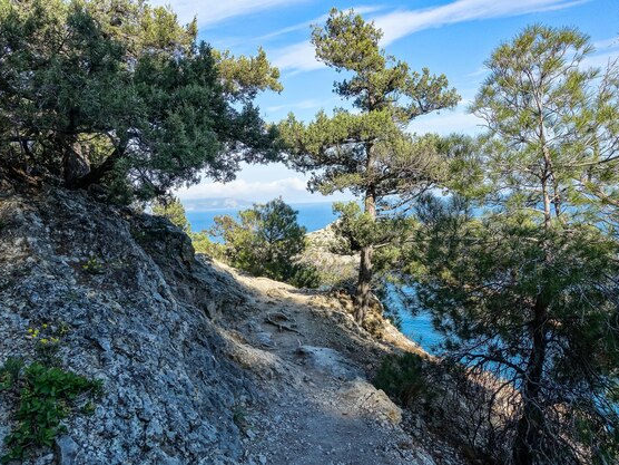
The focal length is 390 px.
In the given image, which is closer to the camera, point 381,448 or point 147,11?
point 381,448

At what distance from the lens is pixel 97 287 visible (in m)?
5.54

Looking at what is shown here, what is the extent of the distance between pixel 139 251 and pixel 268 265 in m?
11.3

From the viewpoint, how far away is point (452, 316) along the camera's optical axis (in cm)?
712

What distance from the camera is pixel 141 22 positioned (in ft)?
30.1

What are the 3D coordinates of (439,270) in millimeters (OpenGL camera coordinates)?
(2319, -680, -7075)

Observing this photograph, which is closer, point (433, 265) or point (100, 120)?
point (100, 120)

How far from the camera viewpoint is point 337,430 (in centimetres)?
660

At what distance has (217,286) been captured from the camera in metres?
11.8

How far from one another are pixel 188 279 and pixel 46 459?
6392 mm

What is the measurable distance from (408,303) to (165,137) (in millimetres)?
5546

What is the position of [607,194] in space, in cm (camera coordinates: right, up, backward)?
(449, 57, -604)

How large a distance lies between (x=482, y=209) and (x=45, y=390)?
6.90 m

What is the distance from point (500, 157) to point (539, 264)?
2.09 m

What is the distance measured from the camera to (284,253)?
18205 mm

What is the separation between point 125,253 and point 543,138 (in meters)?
7.06

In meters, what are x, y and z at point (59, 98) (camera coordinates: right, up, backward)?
(-3.39, 1.81, -5.18)

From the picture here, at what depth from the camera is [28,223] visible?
5.76 meters

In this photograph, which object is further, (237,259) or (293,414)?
(237,259)

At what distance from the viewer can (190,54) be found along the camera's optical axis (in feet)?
26.8

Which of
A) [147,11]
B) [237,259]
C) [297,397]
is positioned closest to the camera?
[297,397]

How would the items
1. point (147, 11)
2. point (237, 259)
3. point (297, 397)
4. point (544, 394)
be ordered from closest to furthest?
1. point (544, 394)
2. point (297, 397)
3. point (147, 11)
4. point (237, 259)

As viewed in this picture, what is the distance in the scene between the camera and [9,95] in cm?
558
